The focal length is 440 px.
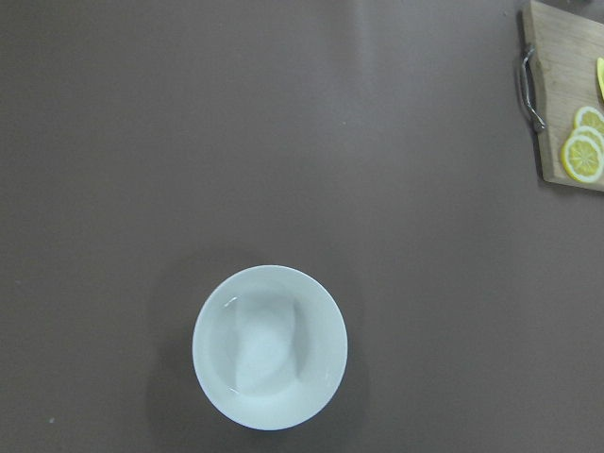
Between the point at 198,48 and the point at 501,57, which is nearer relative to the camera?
the point at 198,48

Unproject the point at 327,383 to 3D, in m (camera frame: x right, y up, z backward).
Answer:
(0.020, -0.121, -0.343)

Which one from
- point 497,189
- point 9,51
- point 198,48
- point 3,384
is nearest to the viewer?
point 3,384

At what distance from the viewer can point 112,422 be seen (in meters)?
0.323

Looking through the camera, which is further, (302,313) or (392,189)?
(392,189)

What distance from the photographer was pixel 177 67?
39.9 centimetres

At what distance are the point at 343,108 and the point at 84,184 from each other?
253mm

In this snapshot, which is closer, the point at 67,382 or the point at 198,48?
the point at 67,382

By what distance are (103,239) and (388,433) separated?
295 millimetres

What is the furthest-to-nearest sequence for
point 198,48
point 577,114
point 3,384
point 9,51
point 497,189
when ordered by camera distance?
point 577,114, point 497,189, point 198,48, point 9,51, point 3,384

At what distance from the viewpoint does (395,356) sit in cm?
40.9

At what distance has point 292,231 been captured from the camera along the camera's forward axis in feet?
1.319

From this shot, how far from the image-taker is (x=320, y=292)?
353 millimetres

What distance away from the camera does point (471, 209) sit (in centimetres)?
47.5

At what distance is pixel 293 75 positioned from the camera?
1.435 feet

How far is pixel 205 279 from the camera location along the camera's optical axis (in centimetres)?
36.8

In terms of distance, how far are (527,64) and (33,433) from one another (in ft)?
2.081

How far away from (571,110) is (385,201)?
0.949ft

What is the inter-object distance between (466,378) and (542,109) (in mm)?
333

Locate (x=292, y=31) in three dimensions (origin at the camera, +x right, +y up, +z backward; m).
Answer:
(-0.011, 0.202, -0.448)

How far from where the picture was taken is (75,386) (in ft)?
1.051

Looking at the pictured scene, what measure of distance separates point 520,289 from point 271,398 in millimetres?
294

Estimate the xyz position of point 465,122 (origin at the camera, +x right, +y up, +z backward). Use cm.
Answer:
(18.5, 12.1, -49.8)
